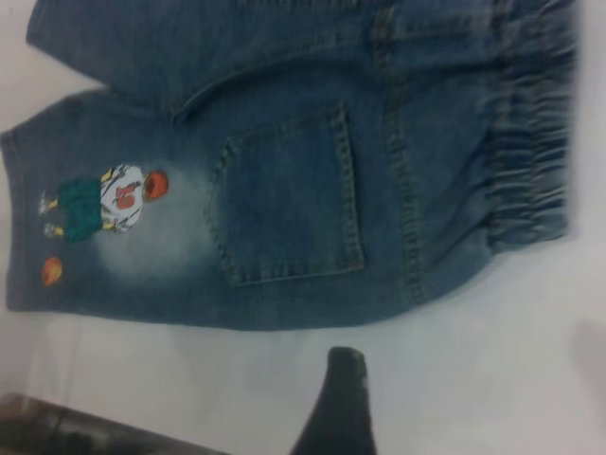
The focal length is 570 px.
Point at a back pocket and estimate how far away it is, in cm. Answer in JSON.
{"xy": [280, 215], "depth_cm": 40.5}
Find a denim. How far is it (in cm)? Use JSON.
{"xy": [354, 151], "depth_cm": 37.8}
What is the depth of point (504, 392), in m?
0.318
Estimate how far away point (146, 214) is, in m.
0.478
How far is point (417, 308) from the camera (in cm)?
34.8
